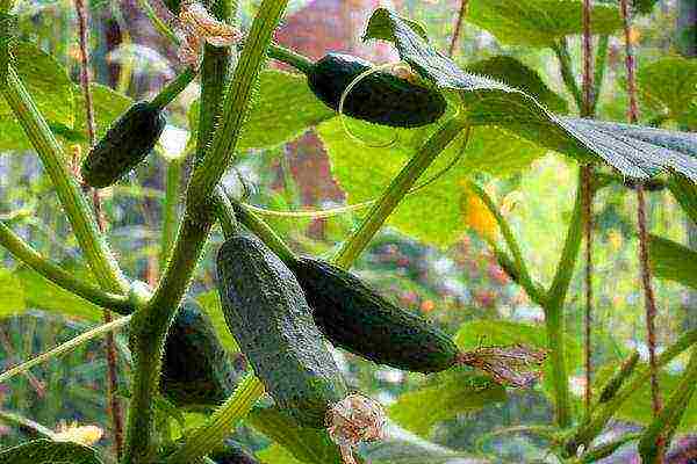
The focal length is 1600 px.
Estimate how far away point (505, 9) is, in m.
0.968
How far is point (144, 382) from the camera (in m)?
0.724
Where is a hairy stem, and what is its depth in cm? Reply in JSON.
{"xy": [399, 189], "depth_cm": 77.0}
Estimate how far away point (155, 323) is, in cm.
71.5
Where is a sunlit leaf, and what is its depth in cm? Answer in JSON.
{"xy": [539, 118], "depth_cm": 68.1}
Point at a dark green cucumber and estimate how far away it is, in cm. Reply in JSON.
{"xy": [278, 330], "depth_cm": 65.3}
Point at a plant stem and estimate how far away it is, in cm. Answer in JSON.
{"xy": [557, 310], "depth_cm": 97.4}
